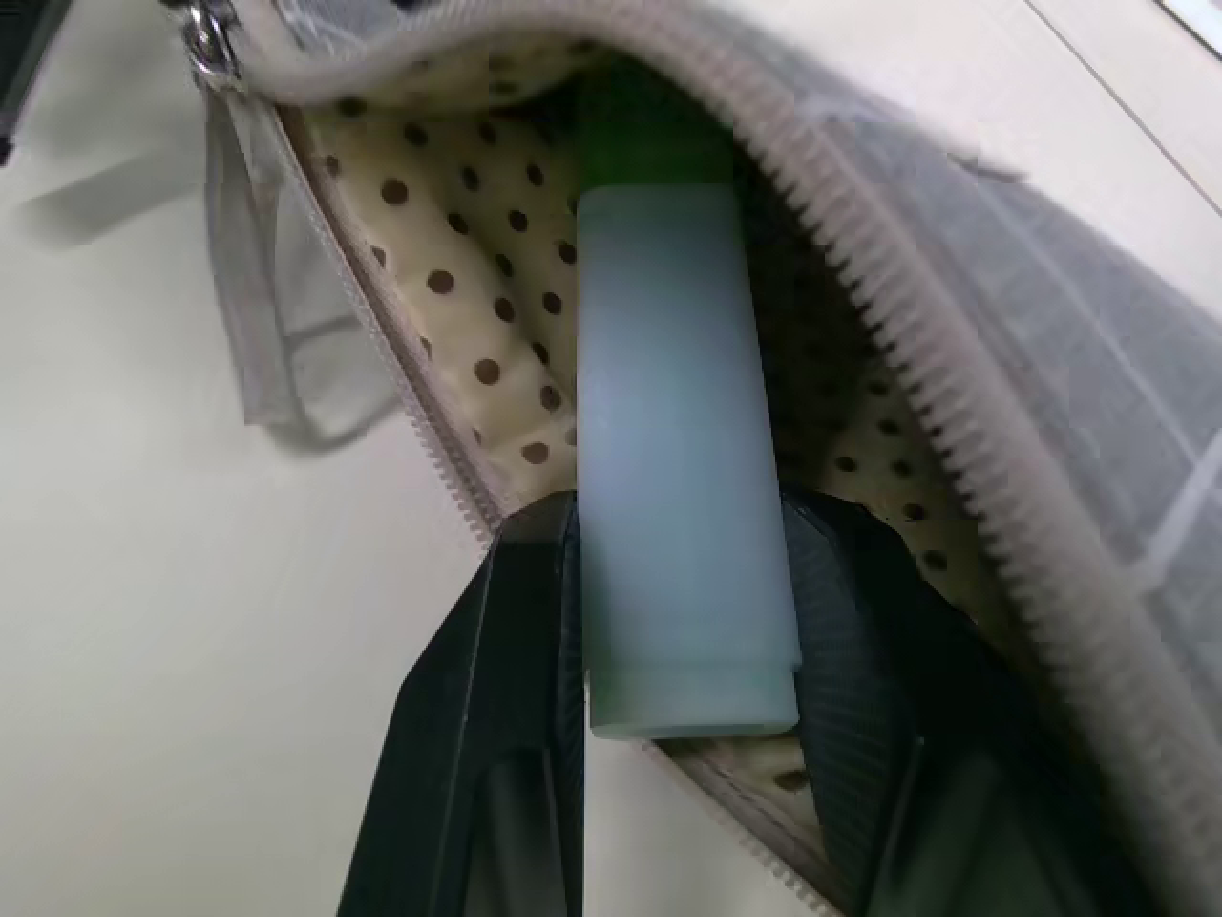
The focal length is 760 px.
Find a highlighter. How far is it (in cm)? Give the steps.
Location: (678, 459)
Edges: (576, 408), (765, 399)
Apparent size = sqrt((765 - 576)^2 + (408 - 399)^2) = 189 px
Physical size: about 2.2 cm
Depth = focal length * physical size / apparent size = 760 * 2.2 / 189 = 8.8 cm
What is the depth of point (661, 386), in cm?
8.8
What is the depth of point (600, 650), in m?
0.078
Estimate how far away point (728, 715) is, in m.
0.076
